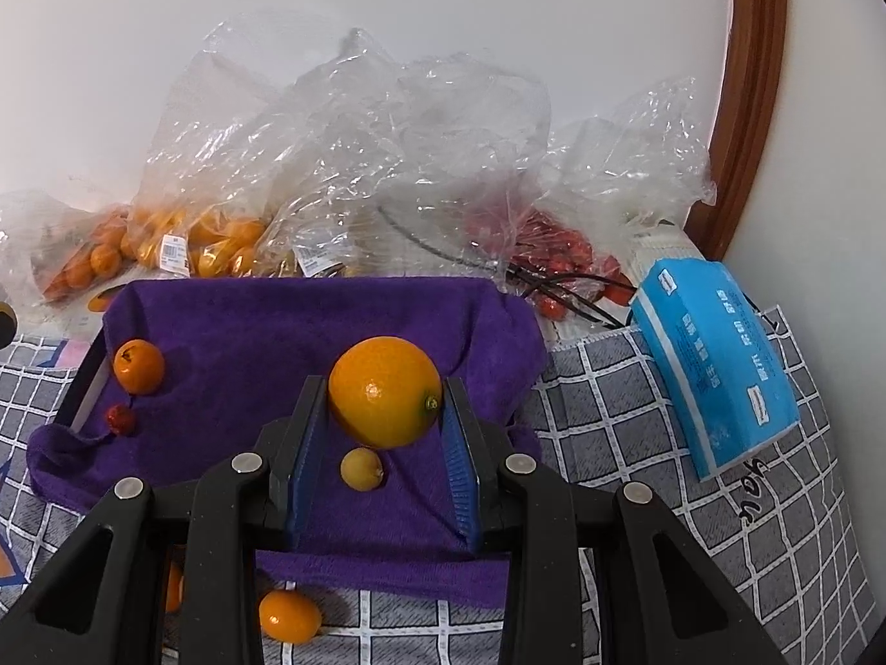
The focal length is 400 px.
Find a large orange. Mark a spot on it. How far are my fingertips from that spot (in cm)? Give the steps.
Where the fingertips would meet: pixel (387, 397), depth ~ 12.9 cm
Large orange: pixel (385, 385), depth ~ 10.4 cm
Ahead = object depth - fingertip depth = 10.4 - 12.9 = -2.5 cm
Right of the fingertips ~ -0.1 cm
Down from the fingertips ~ -1.0 cm
Distance = sqrt(ahead**2 + right**2 + down**2) = sqrt((-2.5)**2 + (-0.1)**2 + (-1.0)**2) = 2.7 cm
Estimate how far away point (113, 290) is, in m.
0.37
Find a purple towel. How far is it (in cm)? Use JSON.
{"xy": [241, 344], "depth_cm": 30.0}
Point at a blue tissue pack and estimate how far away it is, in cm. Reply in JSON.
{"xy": [711, 367], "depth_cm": 18.1}
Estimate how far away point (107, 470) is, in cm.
21.5
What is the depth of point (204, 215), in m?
0.36
